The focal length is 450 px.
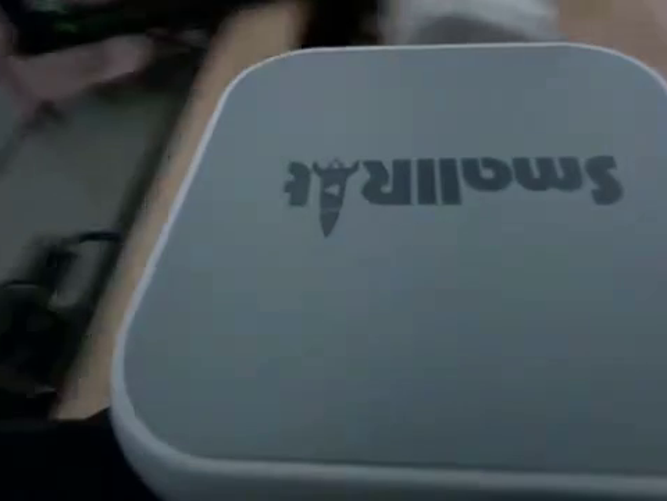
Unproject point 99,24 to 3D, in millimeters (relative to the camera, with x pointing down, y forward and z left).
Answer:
(-267, 556, 275)

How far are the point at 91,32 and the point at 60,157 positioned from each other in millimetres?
1711

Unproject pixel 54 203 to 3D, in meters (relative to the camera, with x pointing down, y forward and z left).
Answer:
(-0.178, 1.807, 1.055)

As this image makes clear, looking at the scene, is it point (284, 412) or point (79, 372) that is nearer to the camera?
point (284, 412)

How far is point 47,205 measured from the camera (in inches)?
71.46

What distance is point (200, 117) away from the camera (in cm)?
39.3

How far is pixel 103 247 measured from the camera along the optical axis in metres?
0.31

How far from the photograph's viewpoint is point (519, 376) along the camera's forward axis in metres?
0.05

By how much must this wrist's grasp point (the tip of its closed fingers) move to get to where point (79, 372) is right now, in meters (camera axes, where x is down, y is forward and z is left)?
(0.045, 0.140, 0.153)

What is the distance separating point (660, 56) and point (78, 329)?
406mm

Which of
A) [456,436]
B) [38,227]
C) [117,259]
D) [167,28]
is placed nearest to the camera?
[456,436]

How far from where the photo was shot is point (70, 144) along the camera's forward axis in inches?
81.79

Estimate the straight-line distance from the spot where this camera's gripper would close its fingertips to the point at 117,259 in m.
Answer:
0.25

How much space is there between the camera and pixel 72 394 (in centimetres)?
24.1

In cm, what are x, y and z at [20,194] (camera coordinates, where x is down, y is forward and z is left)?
(-22.8, 192.7, 125.9)

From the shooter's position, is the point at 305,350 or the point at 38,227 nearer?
the point at 305,350

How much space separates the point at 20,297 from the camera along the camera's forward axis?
23.3 centimetres

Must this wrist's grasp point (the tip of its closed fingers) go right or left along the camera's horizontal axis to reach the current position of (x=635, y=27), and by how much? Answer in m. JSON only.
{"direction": "right", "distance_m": 0.208}

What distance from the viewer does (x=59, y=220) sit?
1724 mm

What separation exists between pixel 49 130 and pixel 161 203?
232.1cm

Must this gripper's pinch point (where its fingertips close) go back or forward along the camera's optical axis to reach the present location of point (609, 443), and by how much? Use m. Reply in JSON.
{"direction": "back", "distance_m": 0.065}

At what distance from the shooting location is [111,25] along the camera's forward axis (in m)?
0.55

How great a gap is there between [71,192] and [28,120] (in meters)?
0.81

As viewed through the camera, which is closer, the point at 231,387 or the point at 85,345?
the point at 231,387

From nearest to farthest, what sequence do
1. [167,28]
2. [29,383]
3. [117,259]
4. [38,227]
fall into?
[29,383] < [117,259] < [167,28] < [38,227]

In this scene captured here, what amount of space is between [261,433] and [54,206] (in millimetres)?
2040
